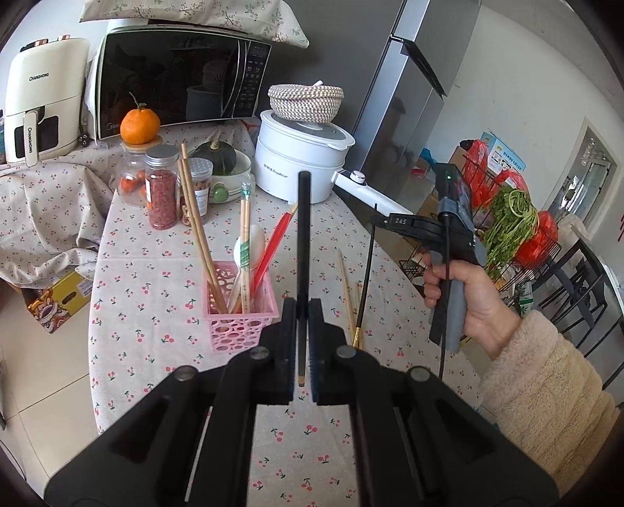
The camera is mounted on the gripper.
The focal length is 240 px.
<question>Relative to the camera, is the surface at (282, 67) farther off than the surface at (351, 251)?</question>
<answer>Yep</answer>
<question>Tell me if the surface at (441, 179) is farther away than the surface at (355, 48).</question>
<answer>Nope</answer>
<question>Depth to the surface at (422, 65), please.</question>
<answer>550 mm</answer>
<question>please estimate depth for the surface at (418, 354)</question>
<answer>347 mm</answer>
